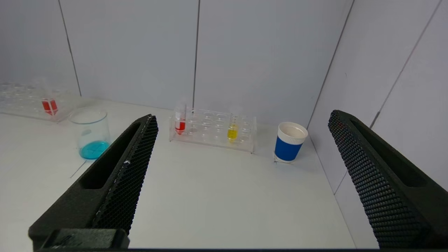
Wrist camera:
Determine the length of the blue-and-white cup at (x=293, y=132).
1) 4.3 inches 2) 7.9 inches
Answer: 1)
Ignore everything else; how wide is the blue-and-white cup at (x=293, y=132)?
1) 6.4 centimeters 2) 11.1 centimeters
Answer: 1)
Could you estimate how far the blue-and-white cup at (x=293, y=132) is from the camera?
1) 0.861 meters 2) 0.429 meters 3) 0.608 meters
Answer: 3)
